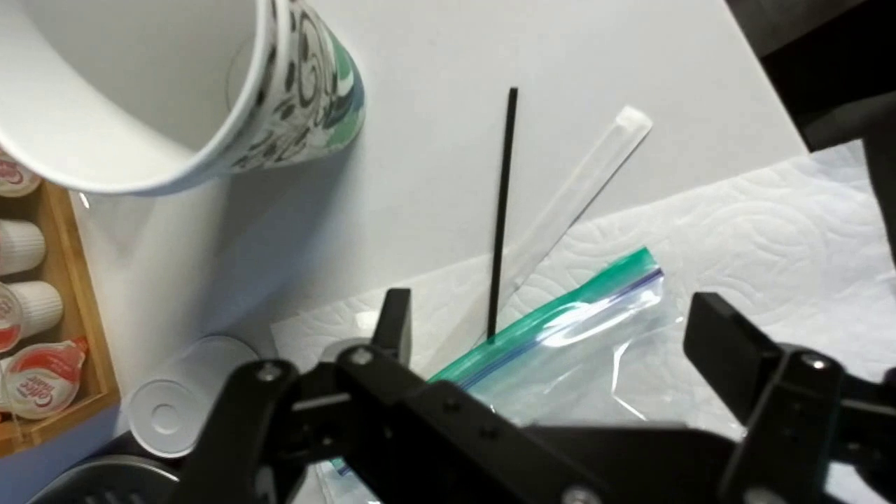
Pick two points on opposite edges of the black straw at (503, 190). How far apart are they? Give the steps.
Physical span: about 12.0 cm
Opposite edges: (489, 342), (513, 86)
Span in the image = sqrt((513 - 489)^2 + (342 - 86)^2) = 257 px
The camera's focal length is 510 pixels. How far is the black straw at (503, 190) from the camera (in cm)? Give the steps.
Depth = focal length * physical span / span in the image = 510 * 12.0 / 257 = 23.8 cm
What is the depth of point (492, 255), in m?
0.245
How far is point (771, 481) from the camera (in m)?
0.072
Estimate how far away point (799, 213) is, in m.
0.221
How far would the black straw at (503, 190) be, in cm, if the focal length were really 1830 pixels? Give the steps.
Depth = focal length * physical span / span in the image = 1830 * 12.0 / 257 = 85.4 cm
